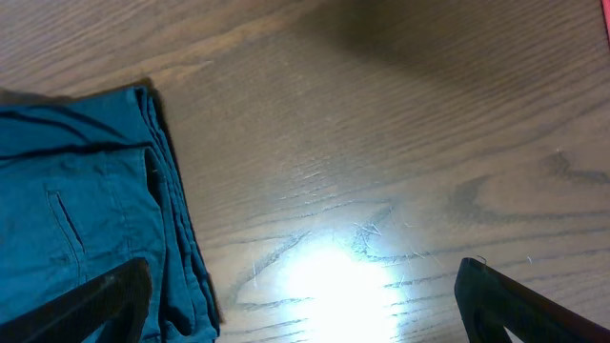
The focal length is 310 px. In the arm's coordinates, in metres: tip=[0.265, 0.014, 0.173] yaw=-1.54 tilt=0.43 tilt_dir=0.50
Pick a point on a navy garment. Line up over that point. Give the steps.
Navy garment: pixel (93, 213)
Where the gripper would land: (345, 198)
Gap right in the image ≈ -0.267 m
Gap up in the image ≈ -0.026 m
Image right, in the arm's axes = (cos(yaw), sin(yaw)) = (cos(-1.54), sin(-1.54)) = (0.031, -1.000)
Image up, in the arm's axes = (-sin(yaw), cos(yaw)) = (1.000, 0.031)
Move = gap right × image right + gap up × image up = -0.267 × (0.031, -1.000) + (-0.026) × (1.000, 0.031) = (-0.034, 0.266) m
Target = tip + move = (0.265, 0.014) + (-0.034, 0.266) = (0.231, 0.280) m
Distance to move = √((-0.034)² + 0.266²) = 0.268 m
Lined up before the move (within 0.02 m)? 0.268 ≥ 0.02, so no
